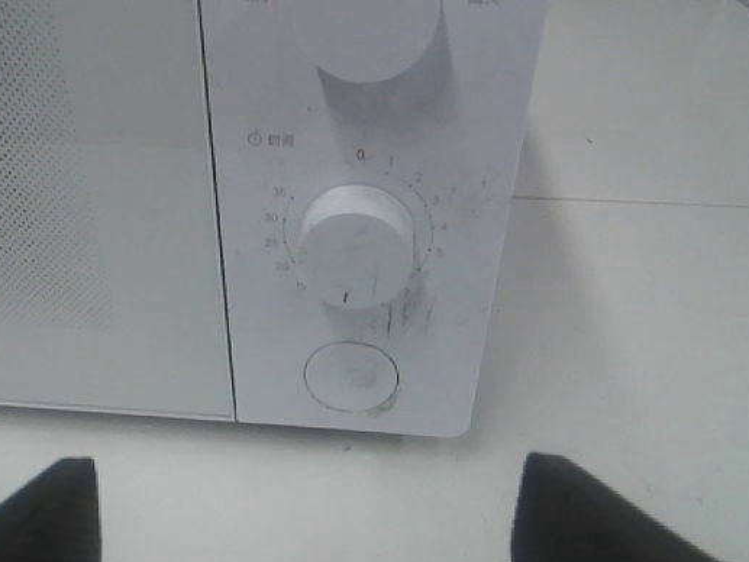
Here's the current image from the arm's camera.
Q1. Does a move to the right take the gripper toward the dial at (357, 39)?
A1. Yes

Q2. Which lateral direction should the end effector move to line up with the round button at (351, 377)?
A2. Right

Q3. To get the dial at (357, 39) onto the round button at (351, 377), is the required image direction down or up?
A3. Down

